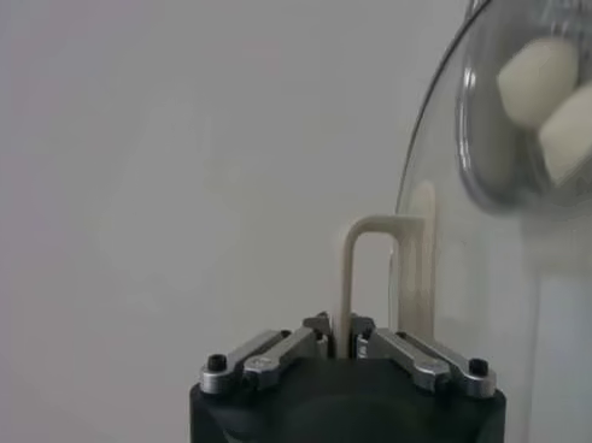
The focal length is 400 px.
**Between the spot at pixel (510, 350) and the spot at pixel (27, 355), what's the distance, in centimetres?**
71.8 centimetres

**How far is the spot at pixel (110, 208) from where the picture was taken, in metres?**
0.626 metres

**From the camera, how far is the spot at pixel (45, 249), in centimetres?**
62.6 centimetres

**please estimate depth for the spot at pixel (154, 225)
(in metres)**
0.622 metres

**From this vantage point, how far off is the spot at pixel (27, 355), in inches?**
24.5 inches

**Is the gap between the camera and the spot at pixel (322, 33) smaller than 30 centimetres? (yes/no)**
no

